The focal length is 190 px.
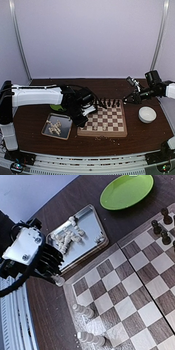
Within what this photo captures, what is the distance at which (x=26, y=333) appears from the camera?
1.391 feet

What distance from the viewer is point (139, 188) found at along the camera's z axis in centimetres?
43.7

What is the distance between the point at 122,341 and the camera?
9.98 inches

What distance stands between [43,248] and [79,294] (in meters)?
0.162

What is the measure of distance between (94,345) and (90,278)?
4.97 inches

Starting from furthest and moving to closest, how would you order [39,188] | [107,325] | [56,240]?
[39,188]
[56,240]
[107,325]

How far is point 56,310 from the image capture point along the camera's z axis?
399mm

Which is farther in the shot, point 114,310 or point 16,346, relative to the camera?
point 16,346

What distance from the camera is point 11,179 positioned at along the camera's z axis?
69.1 centimetres

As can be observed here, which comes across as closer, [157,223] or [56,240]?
[157,223]

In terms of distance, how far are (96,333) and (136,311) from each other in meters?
0.075

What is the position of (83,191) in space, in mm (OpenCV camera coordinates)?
(-19, -244, 612)

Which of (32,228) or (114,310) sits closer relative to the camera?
(32,228)

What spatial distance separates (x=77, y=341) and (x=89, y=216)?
32.7 cm

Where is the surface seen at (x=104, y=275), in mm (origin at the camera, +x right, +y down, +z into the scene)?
(32, 23, 335)

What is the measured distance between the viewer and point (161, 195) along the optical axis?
390mm

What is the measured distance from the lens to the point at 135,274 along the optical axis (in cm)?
29.7

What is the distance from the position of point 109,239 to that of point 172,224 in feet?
0.488

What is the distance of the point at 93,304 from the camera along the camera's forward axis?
318 mm

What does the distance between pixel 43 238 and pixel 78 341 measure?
208 mm

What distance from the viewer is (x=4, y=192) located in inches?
28.18

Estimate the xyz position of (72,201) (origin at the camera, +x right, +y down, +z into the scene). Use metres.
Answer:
(-0.057, -0.206, 0.616)

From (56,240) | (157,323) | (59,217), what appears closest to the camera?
(157,323)
